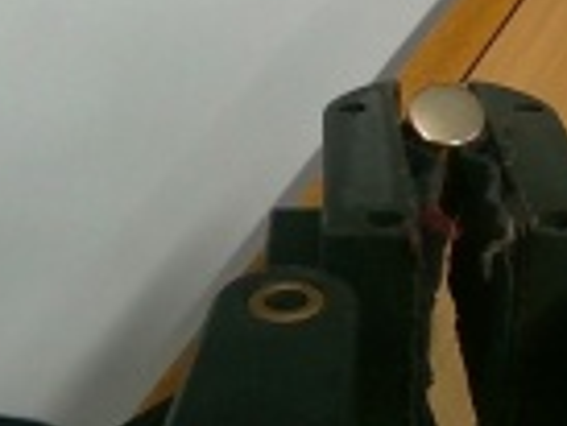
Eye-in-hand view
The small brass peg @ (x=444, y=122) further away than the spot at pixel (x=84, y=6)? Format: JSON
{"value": false}
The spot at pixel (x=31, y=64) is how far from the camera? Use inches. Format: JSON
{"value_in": 6.4}
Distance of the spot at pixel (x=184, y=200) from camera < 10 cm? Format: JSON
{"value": false}
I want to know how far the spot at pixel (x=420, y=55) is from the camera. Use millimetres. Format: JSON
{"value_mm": 143}
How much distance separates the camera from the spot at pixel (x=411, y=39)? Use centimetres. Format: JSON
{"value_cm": 16.9}
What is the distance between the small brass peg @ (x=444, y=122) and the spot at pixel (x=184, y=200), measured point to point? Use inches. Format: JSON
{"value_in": 3.0}
